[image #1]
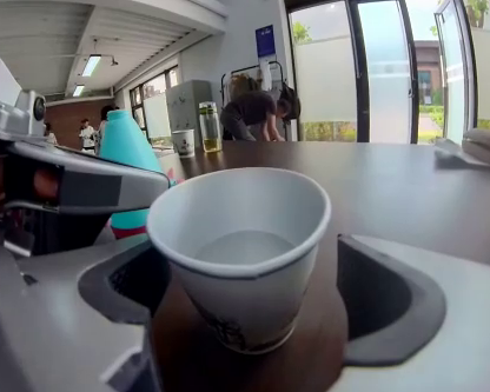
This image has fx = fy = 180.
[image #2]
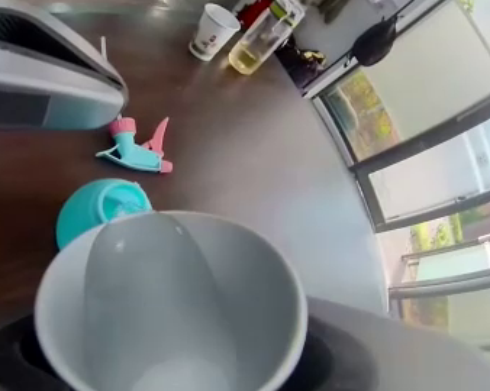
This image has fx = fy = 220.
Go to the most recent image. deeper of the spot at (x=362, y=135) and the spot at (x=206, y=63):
the spot at (x=362, y=135)
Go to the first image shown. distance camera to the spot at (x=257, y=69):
1.99 m
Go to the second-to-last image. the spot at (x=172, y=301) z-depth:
0.12 m
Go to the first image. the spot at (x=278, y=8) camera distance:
1.53 m
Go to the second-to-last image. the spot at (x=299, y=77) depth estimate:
2.13 m
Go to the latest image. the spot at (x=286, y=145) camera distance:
0.45 m
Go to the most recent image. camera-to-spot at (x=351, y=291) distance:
0.48 m
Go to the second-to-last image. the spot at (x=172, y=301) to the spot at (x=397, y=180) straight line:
0.32 m
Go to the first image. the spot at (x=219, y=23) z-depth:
1.94 m
